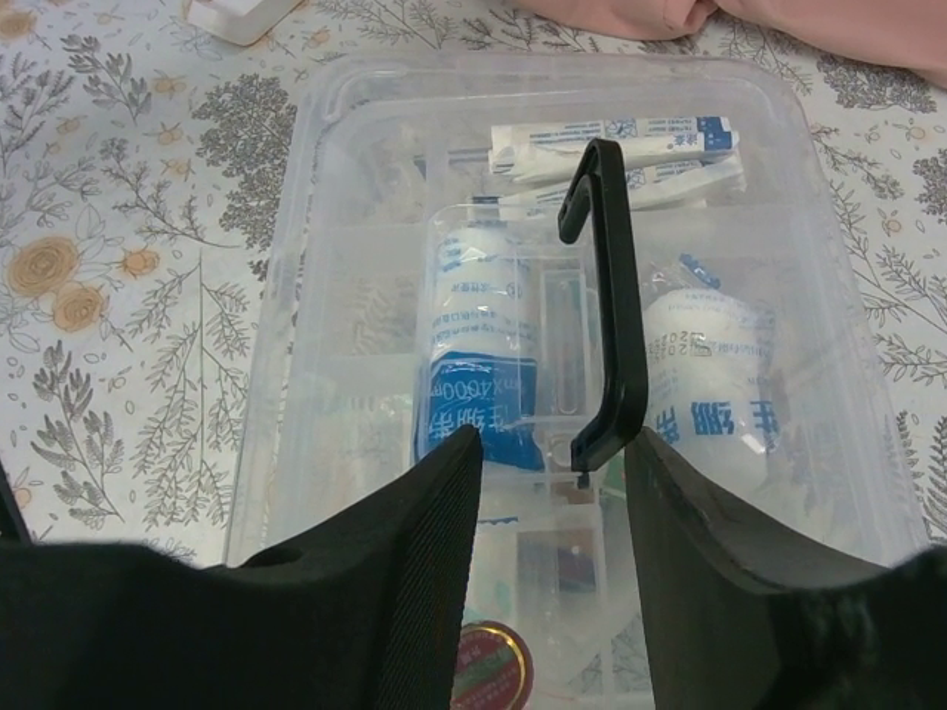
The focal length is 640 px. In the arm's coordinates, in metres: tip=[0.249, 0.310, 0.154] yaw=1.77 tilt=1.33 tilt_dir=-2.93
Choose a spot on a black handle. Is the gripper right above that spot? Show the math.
Black handle: pixel (626, 407)
Spot straight below the gripper: (555, 459)
Offset right in the picture ≈ 0.016 m
Offset up in the picture ≈ -0.003 m
Picture right, in the arm's axes = (cos(yaw), sin(yaw)) = (cos(1.77), sin(1.77)) = (-0.198, 0.980)
Picture up, in the arm's axes = (-sin(yaw), cos(yaw)) = (-0.980, -0.198)
Move = offset right · picture right + offset up · picture up = 0.016 · (-0.198, 0.980) + (-0.003) · (-0.980, -0.198) = (0.000, 0.016) m
Target = tip + move = (0.249, 0.310) + (0.000, 0.016) = (0.249, 0.326) m
Length of the move = √(0.000² + 0.016²) = 0.016 m
Lined up (within 0.02 m)? 0.016 < 0.02, so yes
